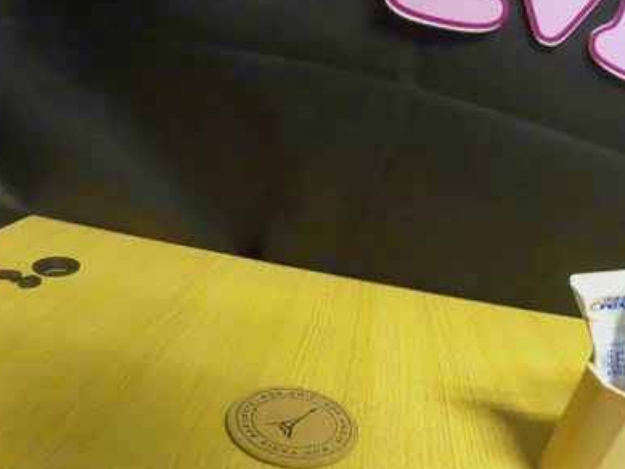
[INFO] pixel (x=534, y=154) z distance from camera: 19.6 in
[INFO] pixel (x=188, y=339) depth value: 16.9 in
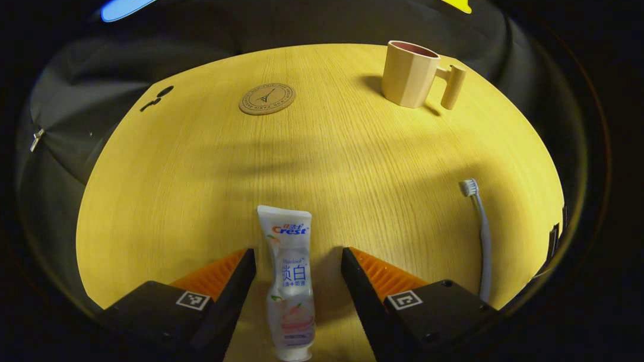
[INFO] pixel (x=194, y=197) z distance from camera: 6.9 in
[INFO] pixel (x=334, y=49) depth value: 15.1 in
